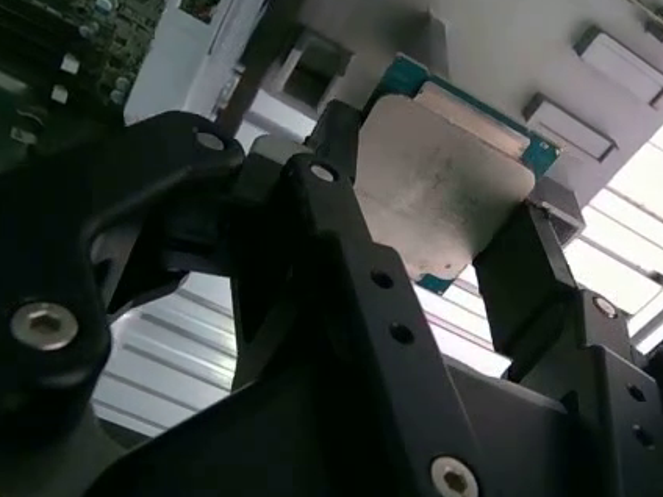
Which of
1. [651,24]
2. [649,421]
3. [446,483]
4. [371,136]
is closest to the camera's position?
[446,483]

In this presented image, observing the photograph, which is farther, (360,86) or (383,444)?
(360,86)

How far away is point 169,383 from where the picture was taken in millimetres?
539

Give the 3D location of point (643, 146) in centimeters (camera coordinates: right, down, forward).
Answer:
(19.4, -6.3, 36.4)

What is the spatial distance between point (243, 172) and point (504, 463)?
0.211 ft

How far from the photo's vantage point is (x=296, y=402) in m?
0.074

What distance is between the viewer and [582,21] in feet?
1.047

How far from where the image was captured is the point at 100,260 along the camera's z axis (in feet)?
0.277

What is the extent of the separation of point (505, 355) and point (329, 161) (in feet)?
0.182

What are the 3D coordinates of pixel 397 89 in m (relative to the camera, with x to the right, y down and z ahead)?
(0.014, -0.034, 0.131)

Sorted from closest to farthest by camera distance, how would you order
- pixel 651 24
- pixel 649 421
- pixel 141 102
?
pixel 649 421, pixel 141 102, pixel 651 24

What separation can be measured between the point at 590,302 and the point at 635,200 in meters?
0.314

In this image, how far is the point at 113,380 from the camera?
0.542m

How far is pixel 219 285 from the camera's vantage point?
1.537ft

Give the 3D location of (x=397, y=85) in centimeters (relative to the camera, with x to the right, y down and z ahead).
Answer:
(1.4, -3.5, 13.1)

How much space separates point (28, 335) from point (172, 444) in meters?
0.017

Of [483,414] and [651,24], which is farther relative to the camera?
[651,24]

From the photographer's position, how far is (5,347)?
6.1 centimetres

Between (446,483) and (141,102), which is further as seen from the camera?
(141,102)

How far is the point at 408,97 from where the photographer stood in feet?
0.431

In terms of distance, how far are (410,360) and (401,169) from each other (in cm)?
7.4

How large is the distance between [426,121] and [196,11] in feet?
0.285

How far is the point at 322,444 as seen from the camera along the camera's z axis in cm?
7.0
